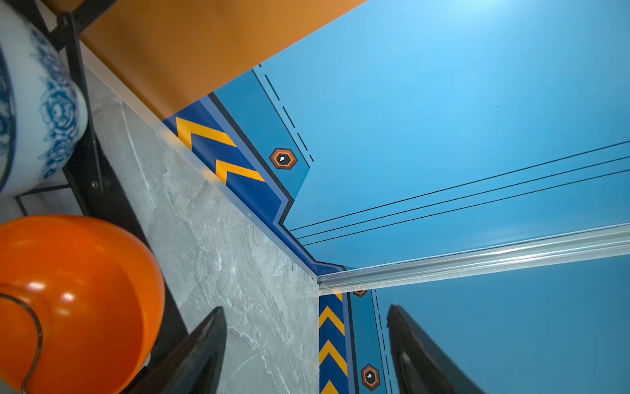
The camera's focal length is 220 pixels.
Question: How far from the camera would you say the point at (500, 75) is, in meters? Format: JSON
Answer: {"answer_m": 0.274}

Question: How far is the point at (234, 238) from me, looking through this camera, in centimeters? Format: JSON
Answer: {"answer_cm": 37.5}

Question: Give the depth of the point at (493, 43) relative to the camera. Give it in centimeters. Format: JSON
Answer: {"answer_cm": 25.1}

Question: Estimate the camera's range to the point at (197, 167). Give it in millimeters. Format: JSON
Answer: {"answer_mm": 345}

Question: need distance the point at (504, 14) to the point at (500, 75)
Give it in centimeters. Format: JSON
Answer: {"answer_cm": 6.6}

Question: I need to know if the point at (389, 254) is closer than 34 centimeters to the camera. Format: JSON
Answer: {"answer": false}

